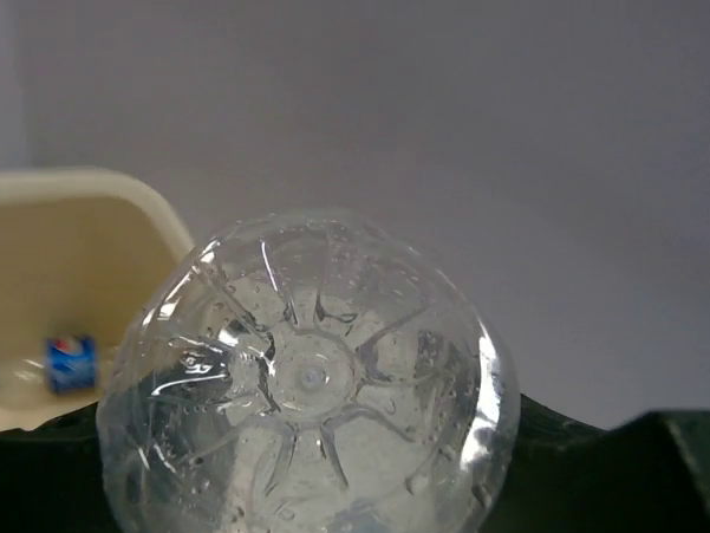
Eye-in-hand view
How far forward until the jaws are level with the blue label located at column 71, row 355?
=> around 6.3 in
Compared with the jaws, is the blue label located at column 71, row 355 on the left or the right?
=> left
